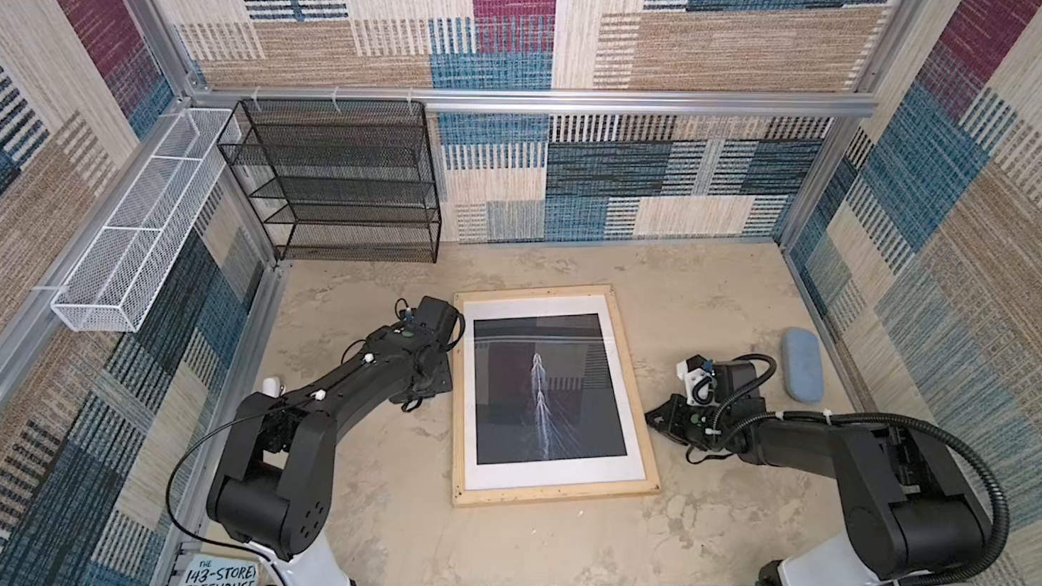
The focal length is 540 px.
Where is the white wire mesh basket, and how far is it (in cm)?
(117, 285), 71.5 cm
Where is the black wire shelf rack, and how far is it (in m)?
(328, 179), 1.128 m
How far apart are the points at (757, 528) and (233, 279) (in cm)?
108.2
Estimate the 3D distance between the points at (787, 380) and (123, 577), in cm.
112.8
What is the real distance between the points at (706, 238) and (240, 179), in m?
1.042
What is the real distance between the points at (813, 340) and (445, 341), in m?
0.727
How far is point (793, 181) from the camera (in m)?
1.164
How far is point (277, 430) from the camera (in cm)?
51.9
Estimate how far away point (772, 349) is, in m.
1.052
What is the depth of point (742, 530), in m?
0.845
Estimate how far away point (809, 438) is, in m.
0.593
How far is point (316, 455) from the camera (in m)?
0.473
